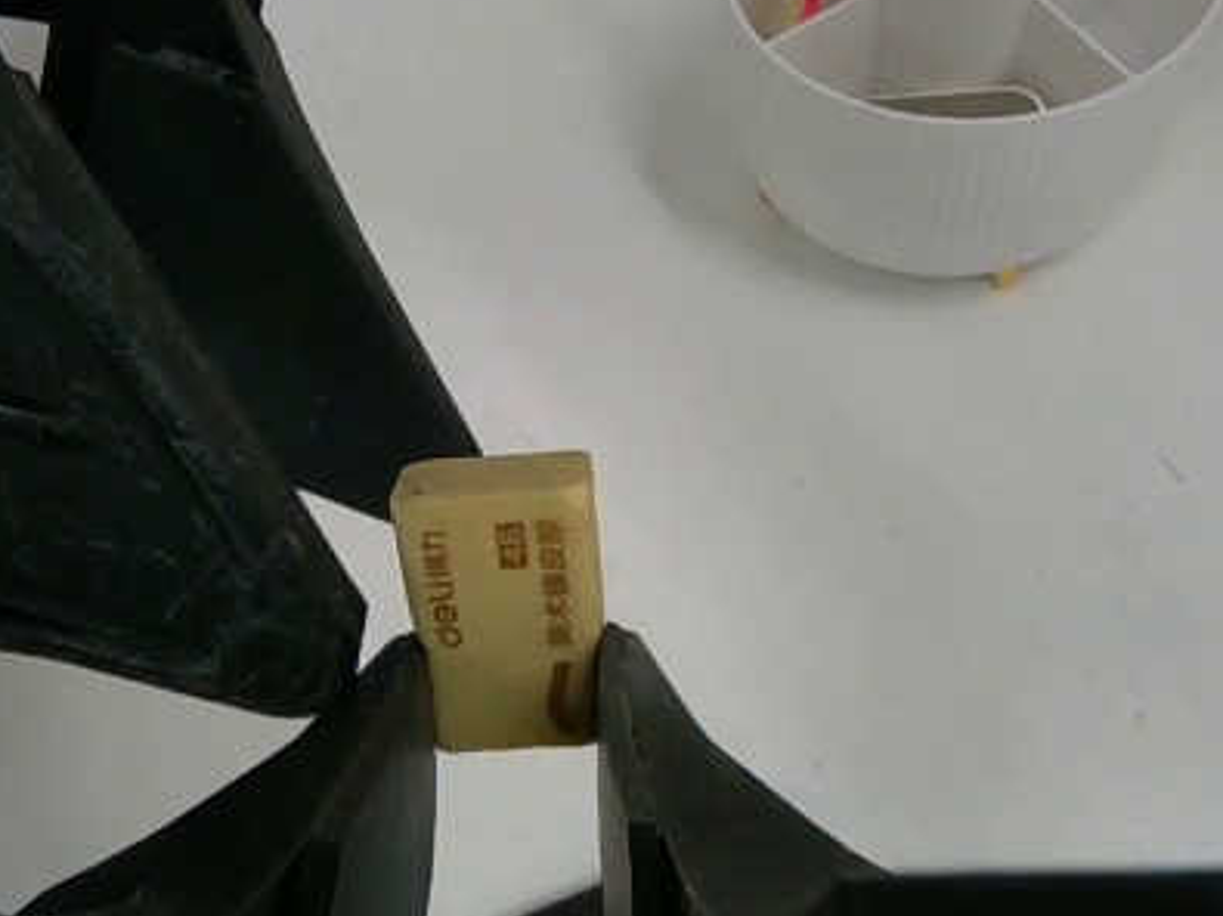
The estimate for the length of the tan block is 3.4 cm.
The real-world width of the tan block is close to 2.1 cm.
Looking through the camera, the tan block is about 13.4 cm away.
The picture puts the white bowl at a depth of 36.0 cm.
